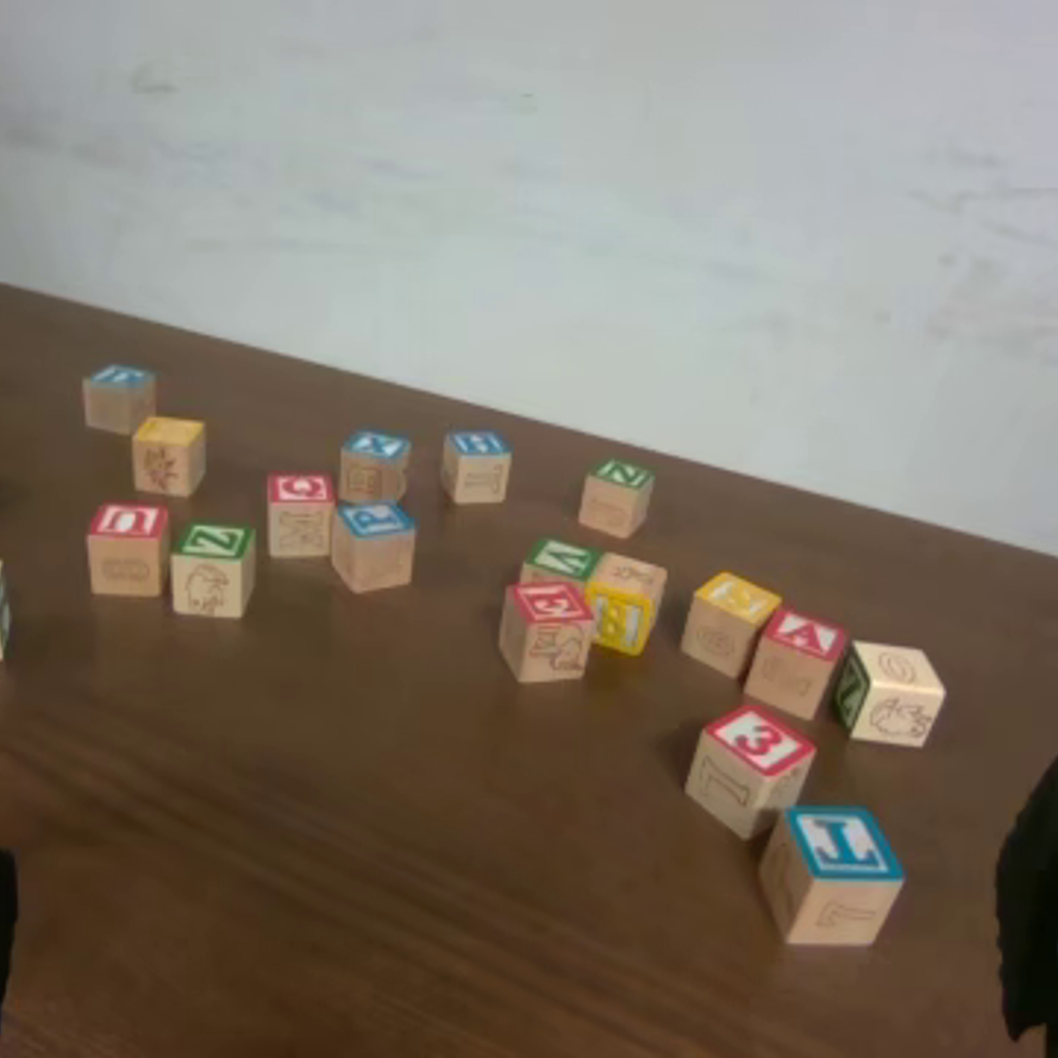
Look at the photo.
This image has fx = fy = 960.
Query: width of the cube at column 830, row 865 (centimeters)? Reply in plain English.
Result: To fit around the cube at column 830, row 865, the fingers should spread 4.5cm.
